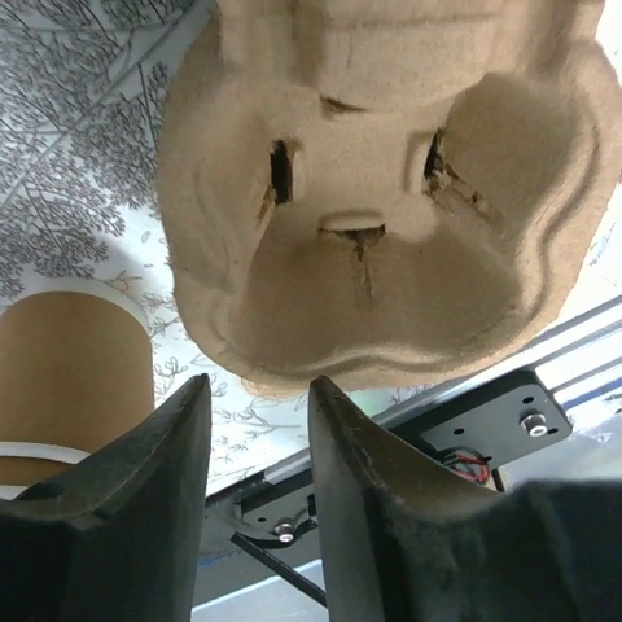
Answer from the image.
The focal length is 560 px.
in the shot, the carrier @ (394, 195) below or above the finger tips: above
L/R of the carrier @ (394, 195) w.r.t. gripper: right
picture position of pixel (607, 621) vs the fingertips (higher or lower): lower
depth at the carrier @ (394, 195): 17 cm
